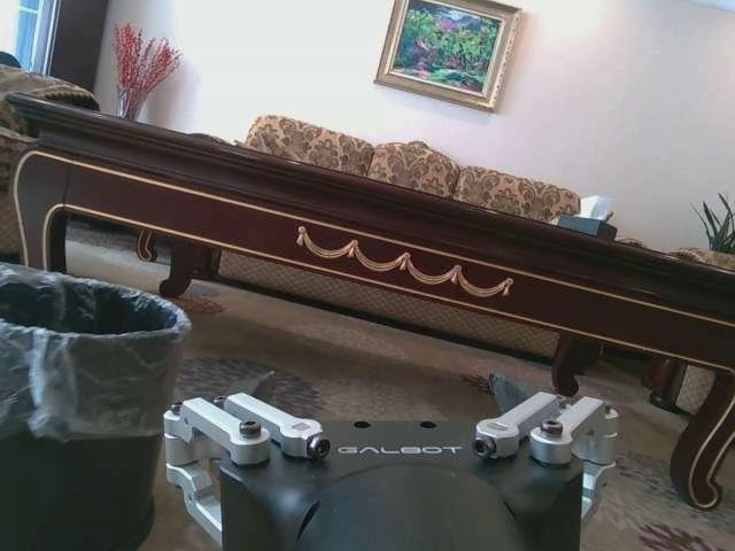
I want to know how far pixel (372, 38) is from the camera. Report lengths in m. 2.84
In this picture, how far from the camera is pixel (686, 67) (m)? 2.79
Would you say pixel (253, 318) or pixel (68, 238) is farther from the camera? pixel (68, 238)
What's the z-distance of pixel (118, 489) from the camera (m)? 0.46
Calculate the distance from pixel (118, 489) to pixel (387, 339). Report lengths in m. 1.43
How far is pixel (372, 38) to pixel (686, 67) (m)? 1.97
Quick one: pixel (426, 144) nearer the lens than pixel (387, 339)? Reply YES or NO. NO.
